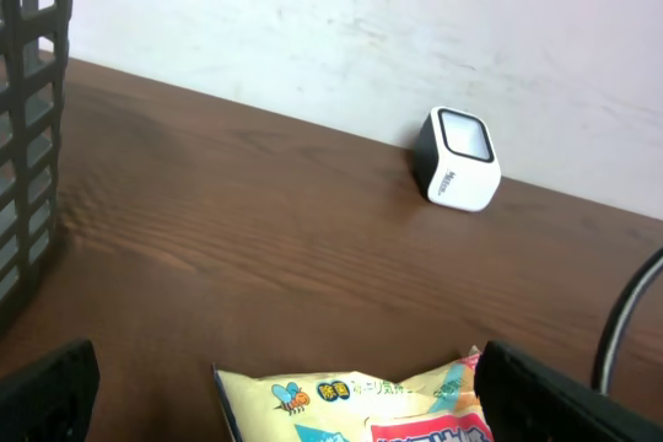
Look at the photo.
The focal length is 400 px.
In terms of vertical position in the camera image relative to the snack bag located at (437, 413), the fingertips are further up.
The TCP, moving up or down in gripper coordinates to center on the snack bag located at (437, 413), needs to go 4.9 in down.
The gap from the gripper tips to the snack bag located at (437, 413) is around 6.9 in.
